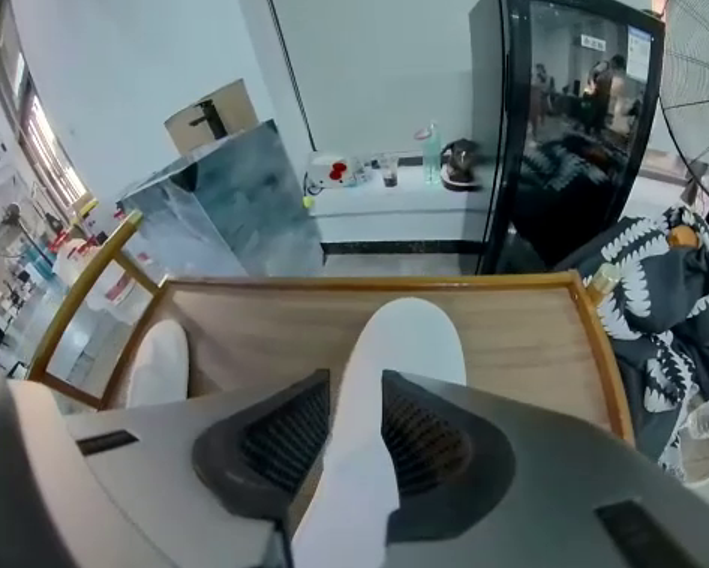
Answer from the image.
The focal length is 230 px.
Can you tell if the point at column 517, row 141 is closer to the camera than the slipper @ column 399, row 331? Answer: no
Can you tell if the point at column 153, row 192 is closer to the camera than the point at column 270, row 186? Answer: yes
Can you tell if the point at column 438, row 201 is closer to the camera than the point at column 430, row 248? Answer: yes
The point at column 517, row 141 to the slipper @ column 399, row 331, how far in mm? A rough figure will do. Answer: 499 mm
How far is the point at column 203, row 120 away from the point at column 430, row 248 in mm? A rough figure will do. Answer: 1257 mm
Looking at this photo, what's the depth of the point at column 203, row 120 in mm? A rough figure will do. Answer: 694 mm
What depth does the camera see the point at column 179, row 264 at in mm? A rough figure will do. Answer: 812 mm
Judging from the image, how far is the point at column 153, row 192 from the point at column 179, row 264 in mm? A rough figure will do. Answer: 372 mm
